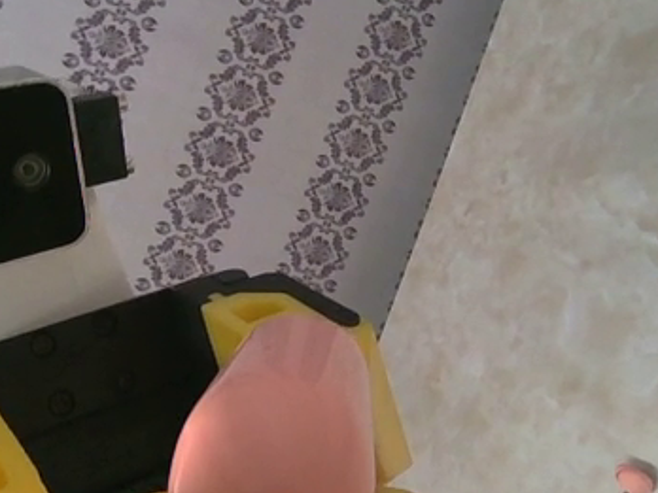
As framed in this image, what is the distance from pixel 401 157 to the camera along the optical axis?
0.806 m

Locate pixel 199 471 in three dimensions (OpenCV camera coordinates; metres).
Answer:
(-0.013, 0.022, 0.072)

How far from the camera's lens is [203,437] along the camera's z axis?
7.3cm

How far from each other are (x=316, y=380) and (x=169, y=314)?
12.1cm

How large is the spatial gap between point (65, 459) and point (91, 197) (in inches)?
2.61

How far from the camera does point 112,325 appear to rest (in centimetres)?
18.5

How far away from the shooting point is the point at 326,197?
782 mm

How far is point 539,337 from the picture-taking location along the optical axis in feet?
1.764

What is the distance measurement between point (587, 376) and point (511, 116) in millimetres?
268

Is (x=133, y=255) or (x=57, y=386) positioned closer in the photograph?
(x=57, y=386)

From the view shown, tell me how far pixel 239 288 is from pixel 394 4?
0.648 metres

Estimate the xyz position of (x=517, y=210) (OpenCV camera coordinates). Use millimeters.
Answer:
(150, -29, 614)

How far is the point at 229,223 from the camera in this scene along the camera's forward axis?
0.750 metres

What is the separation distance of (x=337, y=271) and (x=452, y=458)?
0.890 feet

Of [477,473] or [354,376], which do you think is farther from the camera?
[477,473]

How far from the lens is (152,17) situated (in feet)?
2.290

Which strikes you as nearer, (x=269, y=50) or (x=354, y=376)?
(x=354, y=376)

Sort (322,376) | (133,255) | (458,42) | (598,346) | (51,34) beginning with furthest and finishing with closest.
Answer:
(458,42), (133,255), (51,34), (598,346), (322,376)

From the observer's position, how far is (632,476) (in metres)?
0.418

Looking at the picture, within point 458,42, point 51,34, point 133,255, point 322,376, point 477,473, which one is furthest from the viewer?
point 458,42

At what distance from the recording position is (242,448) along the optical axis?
71 mm

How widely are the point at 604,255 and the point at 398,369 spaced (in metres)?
0.247

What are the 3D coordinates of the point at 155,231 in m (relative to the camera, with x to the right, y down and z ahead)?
(-0.171, -0.015, 0.724)
